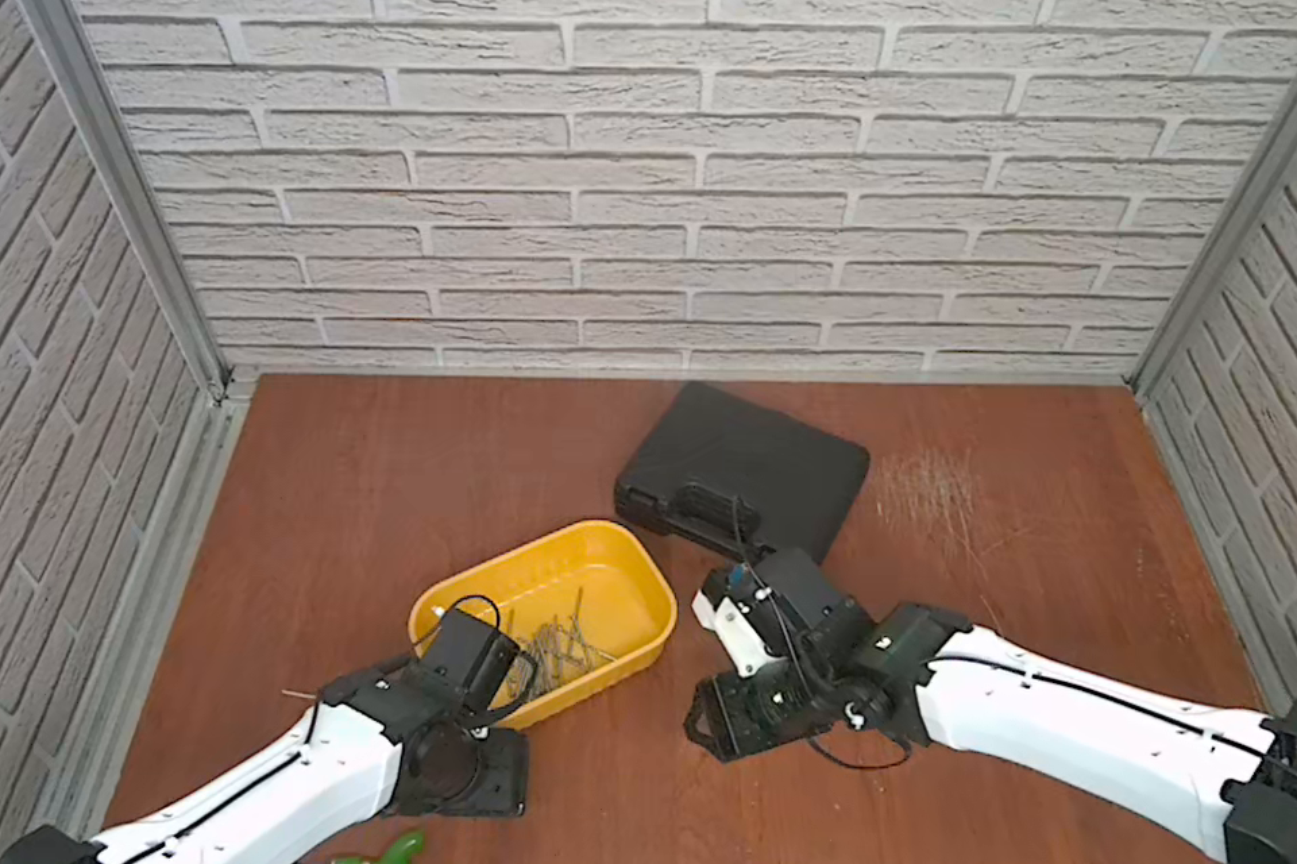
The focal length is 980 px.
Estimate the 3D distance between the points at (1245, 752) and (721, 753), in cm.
37.5
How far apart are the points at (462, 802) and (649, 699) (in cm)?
24.1
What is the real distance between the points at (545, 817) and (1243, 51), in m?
0.983
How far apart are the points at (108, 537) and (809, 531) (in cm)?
74.2
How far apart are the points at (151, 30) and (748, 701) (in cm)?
82.8
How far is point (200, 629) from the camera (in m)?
1.008
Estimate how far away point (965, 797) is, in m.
0.897
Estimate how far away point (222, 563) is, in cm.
106.2
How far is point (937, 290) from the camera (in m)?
1.178
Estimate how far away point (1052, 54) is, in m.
0.947
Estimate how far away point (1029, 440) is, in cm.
119.0
